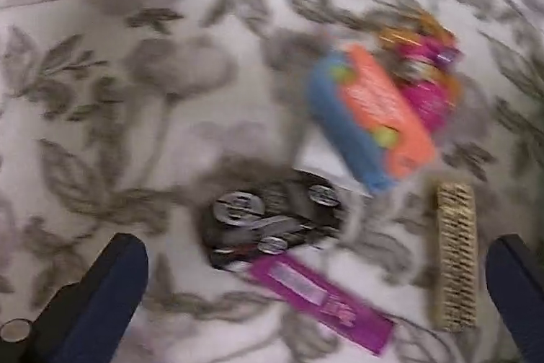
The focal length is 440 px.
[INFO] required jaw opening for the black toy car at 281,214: 3.4 cm
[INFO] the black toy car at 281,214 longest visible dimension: 6.9 cm
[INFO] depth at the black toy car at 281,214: 19.7 cm
